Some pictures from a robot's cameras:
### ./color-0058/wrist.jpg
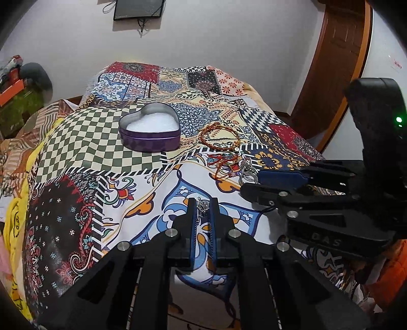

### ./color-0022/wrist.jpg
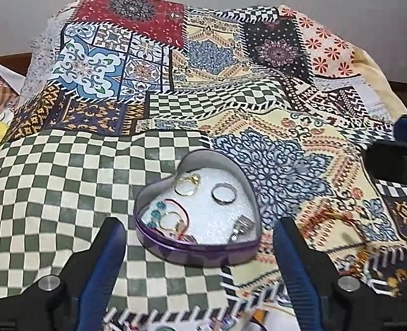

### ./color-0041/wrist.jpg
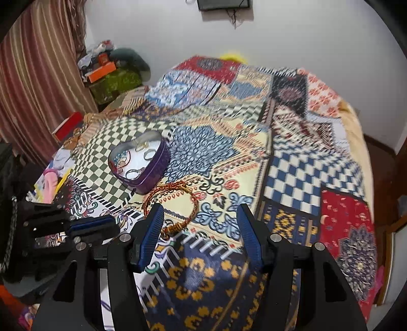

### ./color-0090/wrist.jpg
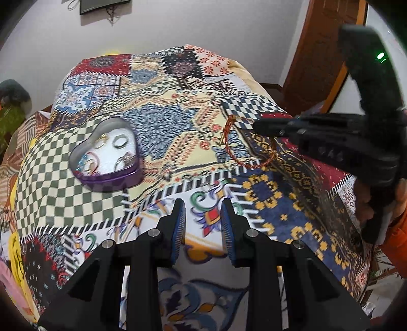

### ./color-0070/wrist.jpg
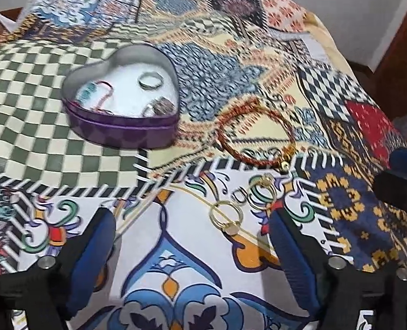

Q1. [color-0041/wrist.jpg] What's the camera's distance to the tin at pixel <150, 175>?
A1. 0.21 m

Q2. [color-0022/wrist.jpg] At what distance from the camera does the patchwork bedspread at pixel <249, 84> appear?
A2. 0.44 m

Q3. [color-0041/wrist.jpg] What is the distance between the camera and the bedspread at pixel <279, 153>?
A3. 0.19 m

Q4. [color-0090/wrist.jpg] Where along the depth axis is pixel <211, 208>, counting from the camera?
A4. 0.14 m

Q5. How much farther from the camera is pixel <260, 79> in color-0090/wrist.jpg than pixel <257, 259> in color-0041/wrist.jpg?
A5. 1.65 m

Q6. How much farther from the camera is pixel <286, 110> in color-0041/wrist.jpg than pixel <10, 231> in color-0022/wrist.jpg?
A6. 0.11 m

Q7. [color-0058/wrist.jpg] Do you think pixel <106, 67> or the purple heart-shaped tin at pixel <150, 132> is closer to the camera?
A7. the purple heart-shaped tin at pixel <150, 132>

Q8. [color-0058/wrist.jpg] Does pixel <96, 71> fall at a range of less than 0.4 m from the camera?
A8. no

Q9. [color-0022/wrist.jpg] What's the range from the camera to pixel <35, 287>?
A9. 0.07 m

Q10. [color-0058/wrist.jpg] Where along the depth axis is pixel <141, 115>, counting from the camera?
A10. 0.25 m

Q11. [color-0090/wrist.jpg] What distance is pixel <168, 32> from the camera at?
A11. 0.93 m

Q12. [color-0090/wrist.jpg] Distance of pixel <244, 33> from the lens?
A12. 1.13 m

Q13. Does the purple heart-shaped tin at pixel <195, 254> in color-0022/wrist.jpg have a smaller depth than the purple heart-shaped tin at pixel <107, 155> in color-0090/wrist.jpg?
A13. no

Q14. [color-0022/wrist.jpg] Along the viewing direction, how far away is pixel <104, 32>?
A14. 0.50 m

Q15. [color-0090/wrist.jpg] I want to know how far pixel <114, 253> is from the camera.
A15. 0.06 m

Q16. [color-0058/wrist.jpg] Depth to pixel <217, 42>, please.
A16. 1.14 m

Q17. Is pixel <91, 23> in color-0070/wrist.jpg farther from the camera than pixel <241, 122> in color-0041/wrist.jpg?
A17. yes

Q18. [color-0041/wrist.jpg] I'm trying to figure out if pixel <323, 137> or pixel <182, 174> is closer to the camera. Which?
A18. pixel <182, 174>

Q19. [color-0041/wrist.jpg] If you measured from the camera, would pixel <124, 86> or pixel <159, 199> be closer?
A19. pixel <159, 199>

